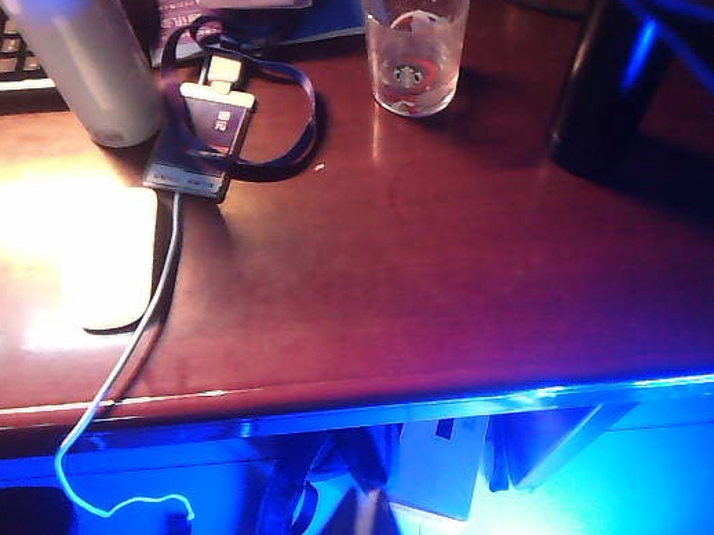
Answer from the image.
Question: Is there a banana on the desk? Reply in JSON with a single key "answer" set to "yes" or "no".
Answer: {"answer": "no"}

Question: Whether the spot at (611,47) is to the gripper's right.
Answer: yes

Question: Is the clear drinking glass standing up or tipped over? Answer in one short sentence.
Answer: The clear glass is standing upright.

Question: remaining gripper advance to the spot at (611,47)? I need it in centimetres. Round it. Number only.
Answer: 35

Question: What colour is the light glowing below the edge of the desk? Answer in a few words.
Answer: Bright blue

